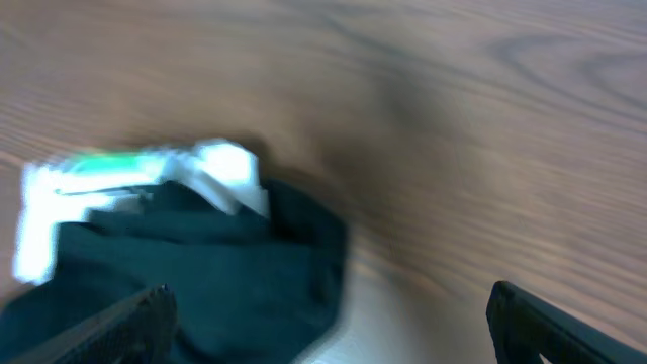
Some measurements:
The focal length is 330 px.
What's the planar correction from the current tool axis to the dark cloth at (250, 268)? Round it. The in-plane displacement from the gripper axis to the dark cloth at (250, 268) amounts to 5 centimetres left and 6 centimetres down.
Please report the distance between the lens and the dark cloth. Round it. The camera's distance to the dark cloth comes out to 20 centimetres.
